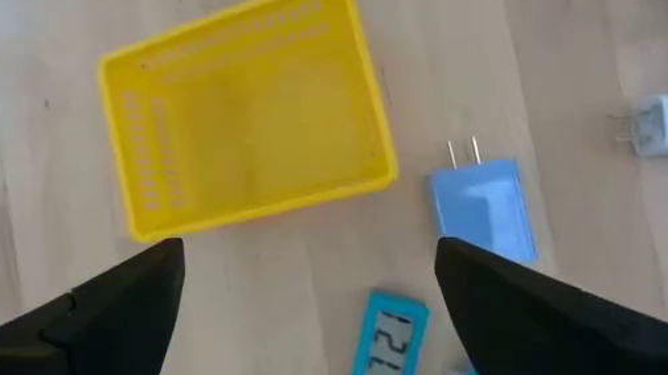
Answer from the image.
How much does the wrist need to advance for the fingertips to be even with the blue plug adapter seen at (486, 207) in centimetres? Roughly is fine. 11 cm
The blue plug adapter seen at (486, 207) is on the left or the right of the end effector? Right
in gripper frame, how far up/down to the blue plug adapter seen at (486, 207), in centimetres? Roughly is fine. 4 cm down
